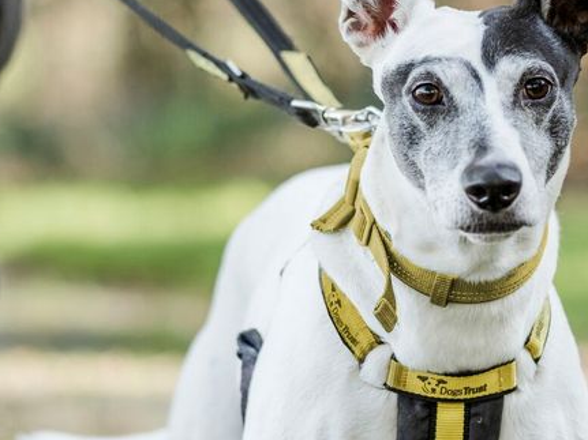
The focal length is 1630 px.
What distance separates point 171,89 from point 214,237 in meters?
5.70

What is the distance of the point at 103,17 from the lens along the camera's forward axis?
19.0 m

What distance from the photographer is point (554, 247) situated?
2776 millimetres

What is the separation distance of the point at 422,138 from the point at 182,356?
6774mm

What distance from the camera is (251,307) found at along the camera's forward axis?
321 cm

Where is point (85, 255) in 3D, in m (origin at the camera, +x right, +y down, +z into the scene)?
(-1.65, 0.28, 12.94)

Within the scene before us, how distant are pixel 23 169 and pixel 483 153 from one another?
53.8ft

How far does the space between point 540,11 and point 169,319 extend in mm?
7834

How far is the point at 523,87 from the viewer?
252 cm

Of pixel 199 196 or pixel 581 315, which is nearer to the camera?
pixel 581 315

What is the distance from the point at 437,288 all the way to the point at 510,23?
0.44 m

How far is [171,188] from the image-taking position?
626 inches

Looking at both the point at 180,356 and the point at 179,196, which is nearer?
the point at 180,356

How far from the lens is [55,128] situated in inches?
731

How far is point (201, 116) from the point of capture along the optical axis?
58.0 ft

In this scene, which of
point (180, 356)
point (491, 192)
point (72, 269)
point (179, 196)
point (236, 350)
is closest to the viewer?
point (491, 192)

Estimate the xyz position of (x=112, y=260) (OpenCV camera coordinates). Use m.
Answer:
(-1.40, 0.32, 12.63)

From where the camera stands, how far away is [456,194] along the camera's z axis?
8.03ft

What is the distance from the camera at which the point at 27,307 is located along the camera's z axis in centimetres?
1110

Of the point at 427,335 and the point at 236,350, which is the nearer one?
the point at 427,335

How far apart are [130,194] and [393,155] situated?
43.5ft

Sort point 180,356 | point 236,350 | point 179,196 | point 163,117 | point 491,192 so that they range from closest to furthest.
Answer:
point 491,192 < point 236,350 < point 180,356 < point 179,196 < point 163,117

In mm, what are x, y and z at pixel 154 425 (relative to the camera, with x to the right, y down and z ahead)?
(-624, 924, 7337)
